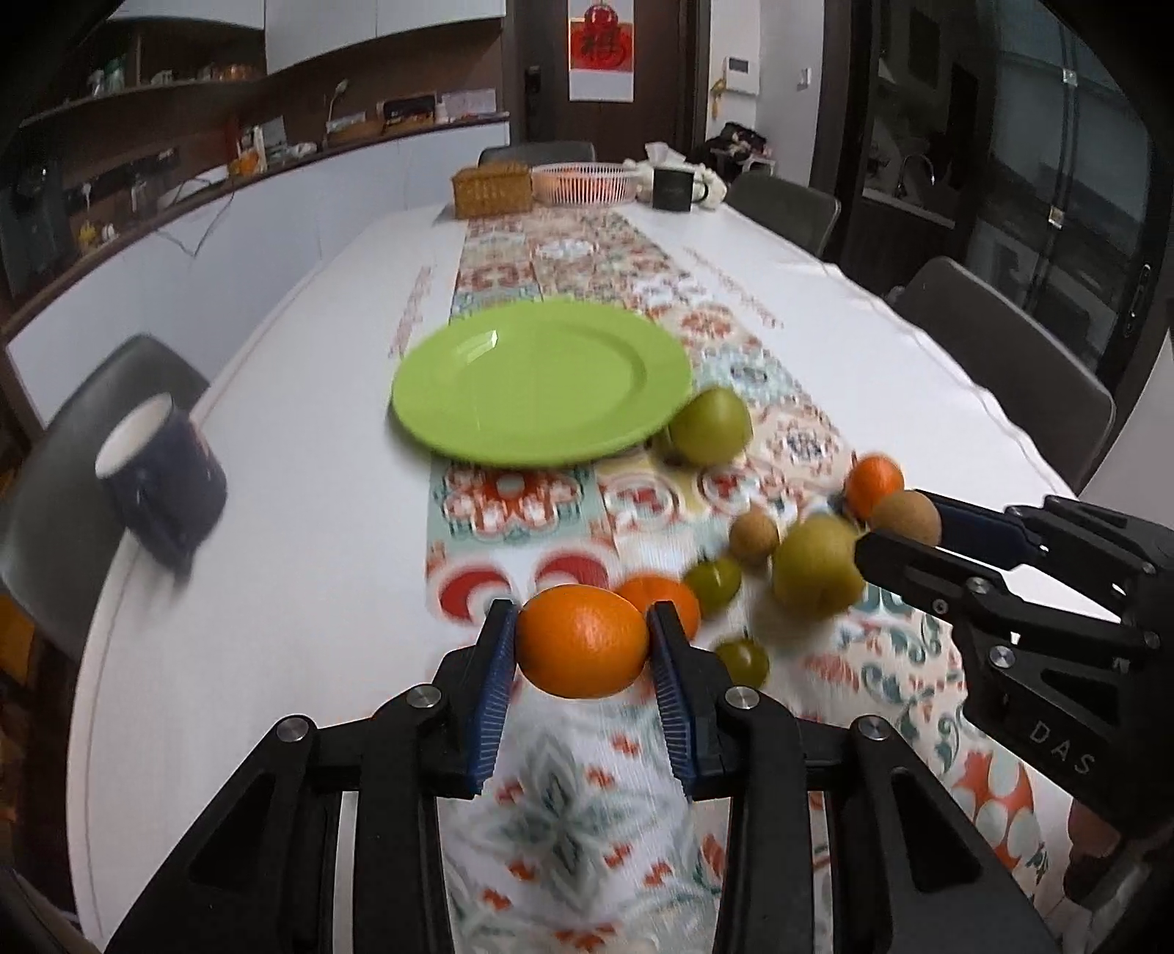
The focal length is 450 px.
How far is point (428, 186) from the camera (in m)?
1.47
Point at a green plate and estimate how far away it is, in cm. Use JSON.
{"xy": [544, 384], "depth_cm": 32.5}
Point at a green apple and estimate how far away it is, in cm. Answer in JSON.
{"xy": [710, 437], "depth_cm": 24.2}
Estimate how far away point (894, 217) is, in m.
1.48
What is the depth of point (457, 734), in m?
0.07
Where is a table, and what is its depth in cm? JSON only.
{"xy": [309, 412], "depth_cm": 32.2}
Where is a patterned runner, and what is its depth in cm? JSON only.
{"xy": [580, 823], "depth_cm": 14.2}
